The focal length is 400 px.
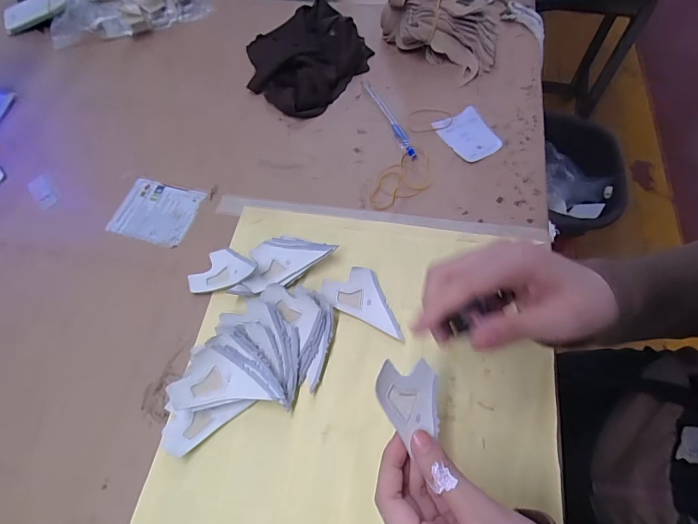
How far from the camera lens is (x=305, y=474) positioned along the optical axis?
317 mm

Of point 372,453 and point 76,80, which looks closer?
point 372,453

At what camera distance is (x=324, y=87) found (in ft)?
1.639

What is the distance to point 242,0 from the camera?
0.609 m

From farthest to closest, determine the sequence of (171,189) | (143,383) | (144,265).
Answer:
(171,189) > (144,265) > (143,383)

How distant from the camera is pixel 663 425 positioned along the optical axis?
355 mm

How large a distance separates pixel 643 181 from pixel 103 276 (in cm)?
153.9

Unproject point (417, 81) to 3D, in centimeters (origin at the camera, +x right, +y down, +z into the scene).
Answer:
(8.8, -23.0, 51.5)

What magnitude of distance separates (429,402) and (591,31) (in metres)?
1.556

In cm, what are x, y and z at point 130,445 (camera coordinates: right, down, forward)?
(-18.0, 15.1, 33.4)

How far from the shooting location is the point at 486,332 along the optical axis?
0.230 m

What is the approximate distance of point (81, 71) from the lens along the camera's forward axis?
55.3 cm

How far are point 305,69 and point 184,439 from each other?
0.423 meters

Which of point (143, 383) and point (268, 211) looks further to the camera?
point (268, 211)

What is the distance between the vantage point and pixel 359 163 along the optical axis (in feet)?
1.505

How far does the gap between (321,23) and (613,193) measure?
76.3 centimetres

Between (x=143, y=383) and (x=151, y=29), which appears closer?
(x=143, y=383)

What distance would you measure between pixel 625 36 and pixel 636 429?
1.140 meters

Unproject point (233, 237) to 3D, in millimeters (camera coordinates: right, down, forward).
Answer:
(-120, -25, 418)

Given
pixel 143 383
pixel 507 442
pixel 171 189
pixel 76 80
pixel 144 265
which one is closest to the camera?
pixel 507 442

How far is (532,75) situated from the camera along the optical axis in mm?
502

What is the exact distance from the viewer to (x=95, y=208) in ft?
1.472

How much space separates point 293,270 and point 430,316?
0.611ft
